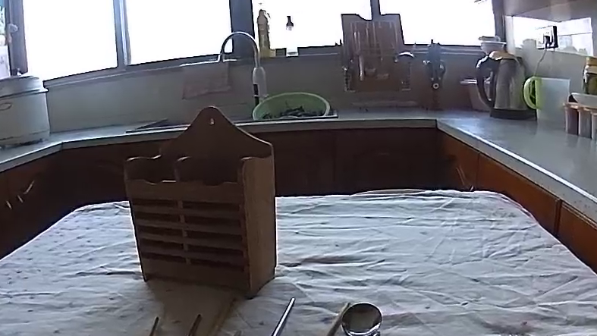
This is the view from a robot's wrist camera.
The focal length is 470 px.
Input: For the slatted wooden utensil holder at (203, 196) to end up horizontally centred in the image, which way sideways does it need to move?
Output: Right.
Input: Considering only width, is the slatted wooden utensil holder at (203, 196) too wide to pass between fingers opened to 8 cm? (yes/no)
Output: Yes.
